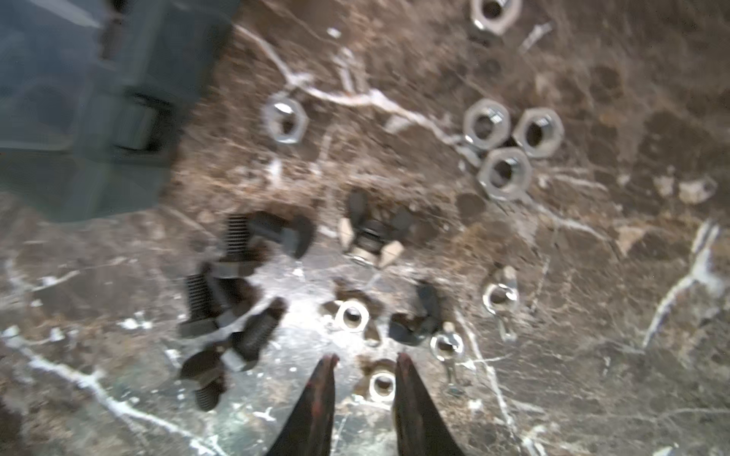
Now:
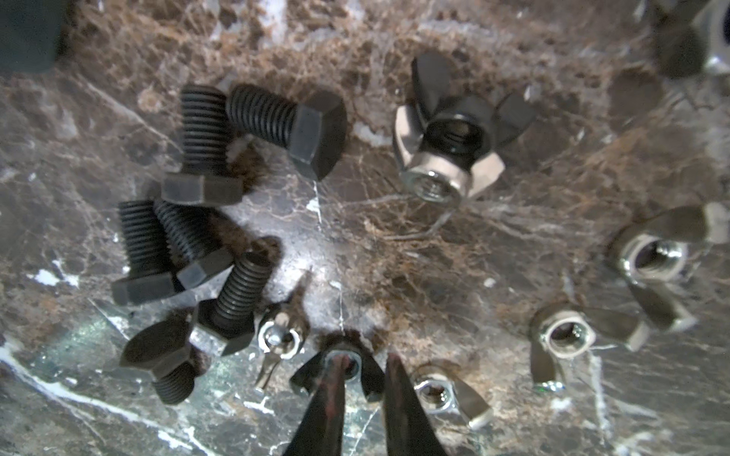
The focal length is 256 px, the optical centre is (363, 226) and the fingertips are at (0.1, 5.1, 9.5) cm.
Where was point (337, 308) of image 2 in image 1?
[315, 337]
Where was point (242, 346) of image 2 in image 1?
[253, 367]
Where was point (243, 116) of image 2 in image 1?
[256, 228]
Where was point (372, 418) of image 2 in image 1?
[345, 422]
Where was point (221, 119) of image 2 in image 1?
[244, 230]
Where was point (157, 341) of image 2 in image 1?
[201, 362]
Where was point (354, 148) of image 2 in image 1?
[320, 238]
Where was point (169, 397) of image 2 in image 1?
[206, 404]
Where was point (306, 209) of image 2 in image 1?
[294, 275]
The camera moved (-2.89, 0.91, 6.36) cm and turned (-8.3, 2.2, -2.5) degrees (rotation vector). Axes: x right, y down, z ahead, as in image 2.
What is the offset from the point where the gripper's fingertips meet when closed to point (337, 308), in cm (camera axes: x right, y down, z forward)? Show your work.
Same point in image 1: (315, 337)
Lens distortion: small
Without the rotation = (315, 337) rotated by (8.3, -2.2, 2.5) degrees = (304, 294)
Disparity in x = 304 − 337 = -33 px
Pixels from centre = 304 − 363 = -59 px
Depth = (focal length × move right − pixels from centre × move ahead) ÷ disparity = (256 × (-2.89) − (-59) × 6.36) ÷ (-33) = (-739.84 − (-375.24)) ÷ (-33) = -364.6 ÷ (-33) = 11.0 cm
Right of the camera ≈ -1.2 cm
Down from the camera ≈ 3.3 cm
From the fingertips = (right, down, depth) − fingertips = (-1.2, 3.3, 11.0) − (0.1, 5.1, 9.5) = (-1.3, -1.8, 1.5) cm
Between the fingers? no
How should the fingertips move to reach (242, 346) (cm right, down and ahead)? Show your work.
Same point in image 1: (253, 367)
Lens distortion: small, but non-square pixels can throw off triangulation
Depth ≈ 10.1 cm
Right of the camera ≈ -4.8 cm
Down from the camera ≈ 4.4 cm
From the fingertips = (right, down, depth) − fingertips = (-4.8, 4.4, 10.1) − (0.1, 5.1, 9.5) = (-4.9, -0.7, 0.6) cm
Between the fingers? maybe
